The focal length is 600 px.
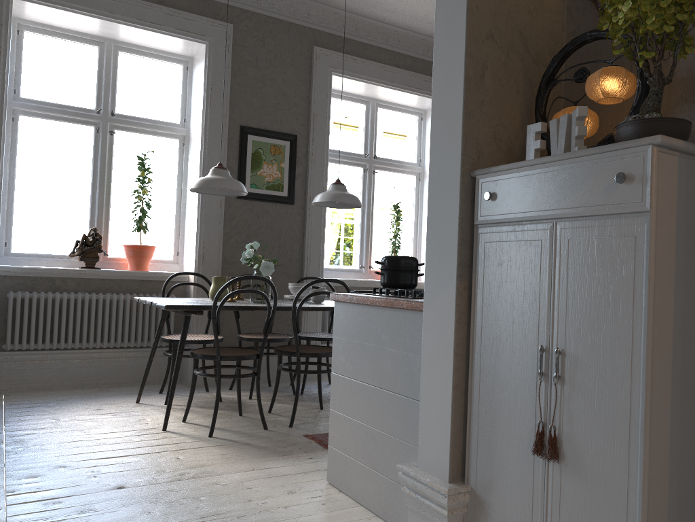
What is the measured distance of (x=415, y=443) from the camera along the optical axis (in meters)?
2.16

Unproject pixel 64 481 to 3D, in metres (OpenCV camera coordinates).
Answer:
(-1.33, 0.95, 2.59)

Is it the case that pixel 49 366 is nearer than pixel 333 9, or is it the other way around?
pixel 49 366

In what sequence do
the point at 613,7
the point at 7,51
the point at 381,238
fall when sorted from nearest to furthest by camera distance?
the point at 613,7 → the point at 7,51 → the point at 381,238

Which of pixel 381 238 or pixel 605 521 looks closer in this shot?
pixel 605 521

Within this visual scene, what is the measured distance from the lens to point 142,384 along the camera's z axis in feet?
13.5

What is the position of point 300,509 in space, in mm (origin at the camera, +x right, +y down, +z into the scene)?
(-291, 987, 2392)

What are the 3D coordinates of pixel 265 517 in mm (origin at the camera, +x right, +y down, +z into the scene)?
(-414, 977, 2293)

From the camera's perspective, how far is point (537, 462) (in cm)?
167

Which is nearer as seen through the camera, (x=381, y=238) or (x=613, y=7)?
(x=613, y=7)

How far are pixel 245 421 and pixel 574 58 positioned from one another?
9.21ft

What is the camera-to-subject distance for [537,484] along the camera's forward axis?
1.66 m

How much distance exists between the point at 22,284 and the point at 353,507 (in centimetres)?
327

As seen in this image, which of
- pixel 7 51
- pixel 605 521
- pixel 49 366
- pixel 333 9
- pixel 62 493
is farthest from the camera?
pixel 333 9

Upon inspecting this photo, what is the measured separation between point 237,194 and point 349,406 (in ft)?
6.88

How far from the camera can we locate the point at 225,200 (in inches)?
196

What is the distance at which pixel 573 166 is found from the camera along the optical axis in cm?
160

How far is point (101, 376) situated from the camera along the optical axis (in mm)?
4663

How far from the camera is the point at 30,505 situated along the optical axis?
7.62 feet

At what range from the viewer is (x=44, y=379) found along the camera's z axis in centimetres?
446

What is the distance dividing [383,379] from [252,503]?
2.43 ft

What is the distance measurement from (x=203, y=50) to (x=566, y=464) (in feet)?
14.6

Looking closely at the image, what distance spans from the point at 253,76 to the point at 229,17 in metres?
0.50
